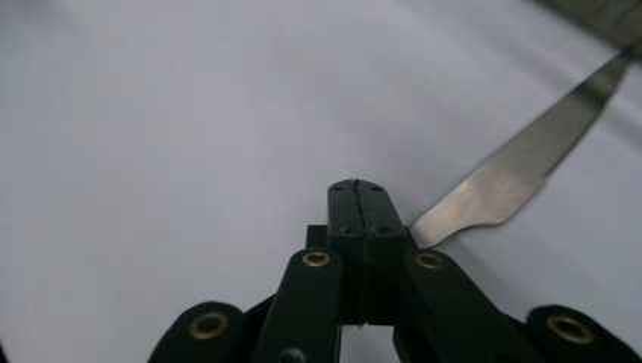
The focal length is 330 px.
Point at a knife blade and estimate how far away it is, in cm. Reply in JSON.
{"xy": [523, 155], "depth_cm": 12.7}
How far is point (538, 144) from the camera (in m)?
0.127
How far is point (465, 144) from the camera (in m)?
0.133
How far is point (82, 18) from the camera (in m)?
0.189
